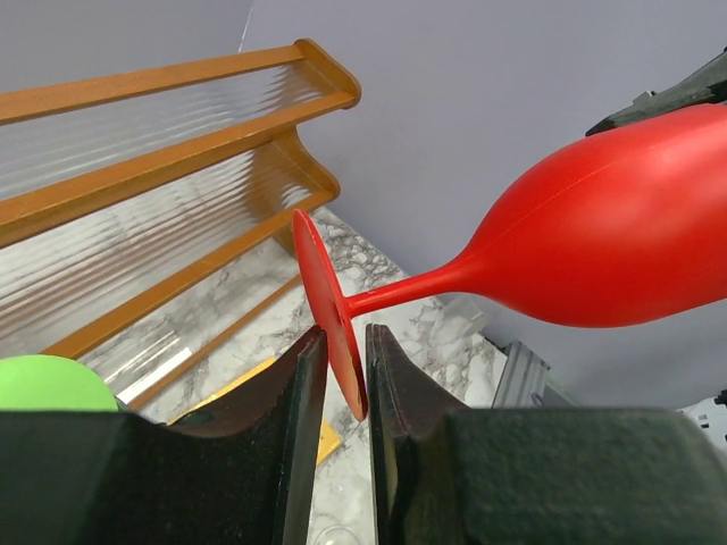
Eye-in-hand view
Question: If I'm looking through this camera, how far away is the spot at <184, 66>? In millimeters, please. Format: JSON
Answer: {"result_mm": 425}

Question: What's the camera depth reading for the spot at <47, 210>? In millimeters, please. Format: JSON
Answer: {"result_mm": 282}

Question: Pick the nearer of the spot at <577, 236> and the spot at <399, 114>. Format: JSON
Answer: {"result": "spot at <577, 236>"}

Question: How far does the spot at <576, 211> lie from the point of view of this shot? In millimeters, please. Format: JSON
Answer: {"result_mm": 148}

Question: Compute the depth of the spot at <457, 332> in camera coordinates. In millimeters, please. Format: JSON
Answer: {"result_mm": 777}

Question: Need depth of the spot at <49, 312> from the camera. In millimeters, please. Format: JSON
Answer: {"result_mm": 520}

